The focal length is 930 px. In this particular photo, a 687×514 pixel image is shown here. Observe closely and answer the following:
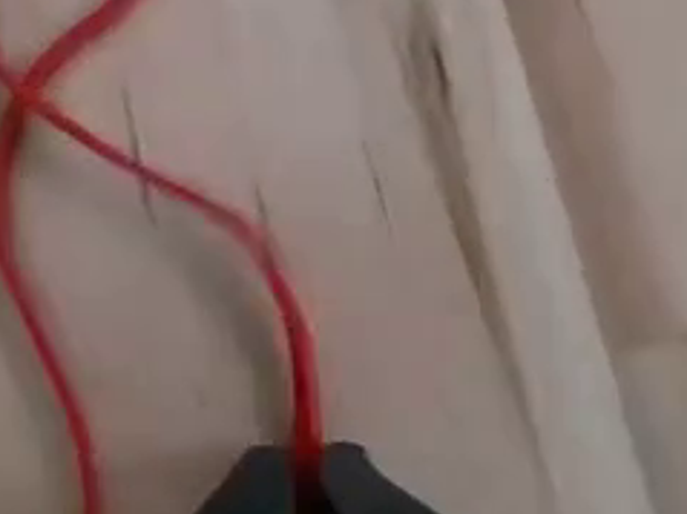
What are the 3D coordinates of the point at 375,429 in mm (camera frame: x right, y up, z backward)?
(3, -19, -104)

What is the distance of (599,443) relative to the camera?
0.11 m

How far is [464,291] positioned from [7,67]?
5.7 centimetres

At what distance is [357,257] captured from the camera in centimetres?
10.5

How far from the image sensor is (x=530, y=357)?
10.6cm

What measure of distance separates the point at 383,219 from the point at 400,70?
0.054 feet

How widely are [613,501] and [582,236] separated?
0.097 ft

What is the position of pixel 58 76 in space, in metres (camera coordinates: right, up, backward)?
(-0.032, 0.020, -0.103)

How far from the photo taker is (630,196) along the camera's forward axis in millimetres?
107

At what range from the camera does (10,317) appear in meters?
0.10

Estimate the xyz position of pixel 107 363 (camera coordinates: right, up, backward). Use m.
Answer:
(-0.027, -0.012, -0.102)

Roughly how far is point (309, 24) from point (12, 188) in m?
0.04

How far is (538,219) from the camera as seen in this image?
0.11m

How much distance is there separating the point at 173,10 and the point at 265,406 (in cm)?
4.5

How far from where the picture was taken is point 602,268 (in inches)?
4.20

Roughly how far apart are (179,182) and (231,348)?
19 mm

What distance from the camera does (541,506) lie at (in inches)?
4.16

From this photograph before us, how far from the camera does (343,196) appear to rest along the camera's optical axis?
0.344 ft
